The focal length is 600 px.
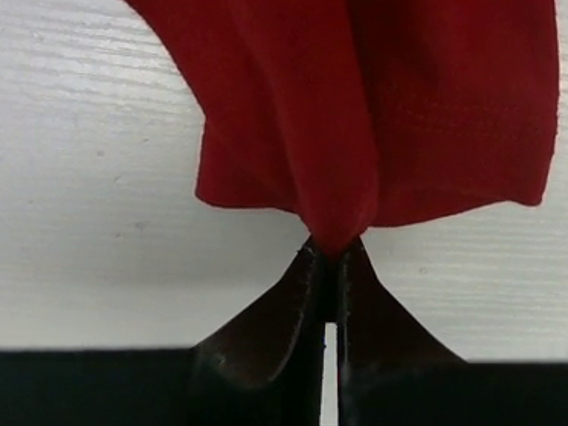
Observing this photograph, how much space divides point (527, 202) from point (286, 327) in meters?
0.087

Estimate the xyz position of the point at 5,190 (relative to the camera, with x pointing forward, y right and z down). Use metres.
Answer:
(0.164, -0.072, -0.006)

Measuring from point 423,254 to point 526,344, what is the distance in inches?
1.86

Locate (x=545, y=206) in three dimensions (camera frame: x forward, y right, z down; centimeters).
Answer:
(15.6, 7.2, -0.2)

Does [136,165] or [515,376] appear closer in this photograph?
[515,376]

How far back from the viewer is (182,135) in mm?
154

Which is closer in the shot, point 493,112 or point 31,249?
point 493,112

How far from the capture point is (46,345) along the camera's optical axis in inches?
7.35

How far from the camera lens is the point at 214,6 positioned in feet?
0.436

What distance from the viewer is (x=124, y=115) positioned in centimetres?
15.3

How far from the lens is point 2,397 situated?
36mm

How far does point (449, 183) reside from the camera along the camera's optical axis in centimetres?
14.7

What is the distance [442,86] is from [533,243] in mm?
59

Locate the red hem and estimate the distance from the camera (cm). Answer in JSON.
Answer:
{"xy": [368, 193], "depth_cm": 13.8}

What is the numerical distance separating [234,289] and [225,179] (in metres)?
0.037

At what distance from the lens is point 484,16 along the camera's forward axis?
12.6 centimetres

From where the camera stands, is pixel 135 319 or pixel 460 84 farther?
pixel 135 319

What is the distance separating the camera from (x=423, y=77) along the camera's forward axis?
0.132 metres
